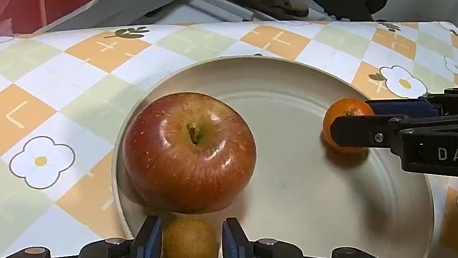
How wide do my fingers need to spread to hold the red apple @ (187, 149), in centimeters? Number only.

6.4

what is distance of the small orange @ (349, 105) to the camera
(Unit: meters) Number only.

0.228

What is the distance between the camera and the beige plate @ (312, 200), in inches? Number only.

8.4

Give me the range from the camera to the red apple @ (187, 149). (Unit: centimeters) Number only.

16.5

